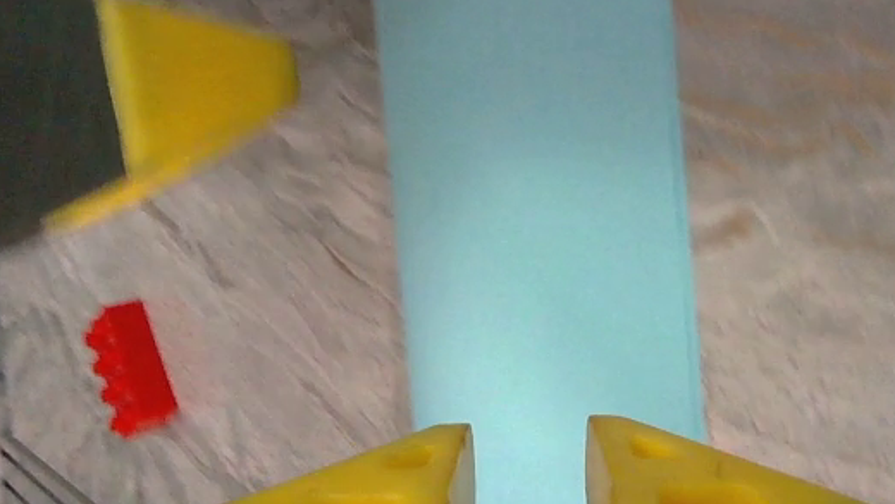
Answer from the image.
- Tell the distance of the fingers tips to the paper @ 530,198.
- 9.2 centimetres
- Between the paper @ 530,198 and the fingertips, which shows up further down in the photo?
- the fingertips
